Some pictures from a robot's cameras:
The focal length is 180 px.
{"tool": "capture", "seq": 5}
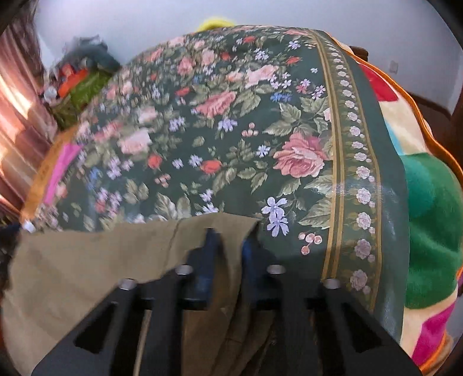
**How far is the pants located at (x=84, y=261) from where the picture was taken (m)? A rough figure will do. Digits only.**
0.12

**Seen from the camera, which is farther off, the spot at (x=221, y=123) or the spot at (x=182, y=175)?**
spot at (x=221, y=123)

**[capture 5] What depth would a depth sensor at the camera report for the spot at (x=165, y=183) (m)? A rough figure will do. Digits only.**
0.18

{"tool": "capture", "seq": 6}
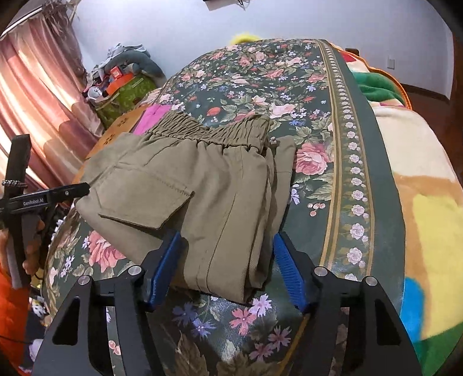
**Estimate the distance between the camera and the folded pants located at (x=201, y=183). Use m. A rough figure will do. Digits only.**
0.13

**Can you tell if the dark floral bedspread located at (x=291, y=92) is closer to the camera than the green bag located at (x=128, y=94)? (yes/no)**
Yes.

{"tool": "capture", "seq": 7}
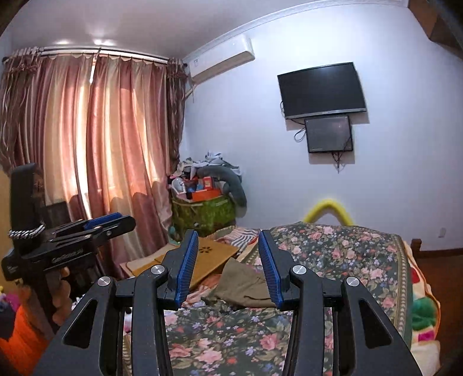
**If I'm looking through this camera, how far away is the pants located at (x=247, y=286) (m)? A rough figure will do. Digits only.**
0.57

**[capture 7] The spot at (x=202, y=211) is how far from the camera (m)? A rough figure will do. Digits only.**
1.72

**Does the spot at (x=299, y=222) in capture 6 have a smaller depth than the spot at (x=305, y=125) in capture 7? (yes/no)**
Yes.

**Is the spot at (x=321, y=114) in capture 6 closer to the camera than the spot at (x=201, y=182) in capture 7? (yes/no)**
Yes.

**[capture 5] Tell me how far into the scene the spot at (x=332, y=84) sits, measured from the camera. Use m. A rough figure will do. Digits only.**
0.17

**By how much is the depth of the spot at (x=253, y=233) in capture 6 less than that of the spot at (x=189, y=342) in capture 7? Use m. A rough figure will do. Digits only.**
0.22

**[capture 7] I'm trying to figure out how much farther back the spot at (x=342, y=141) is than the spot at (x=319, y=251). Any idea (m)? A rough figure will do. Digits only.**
0.50

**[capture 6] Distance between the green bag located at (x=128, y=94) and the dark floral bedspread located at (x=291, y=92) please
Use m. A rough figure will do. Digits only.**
1.54

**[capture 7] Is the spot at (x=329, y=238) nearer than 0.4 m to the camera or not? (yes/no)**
No.

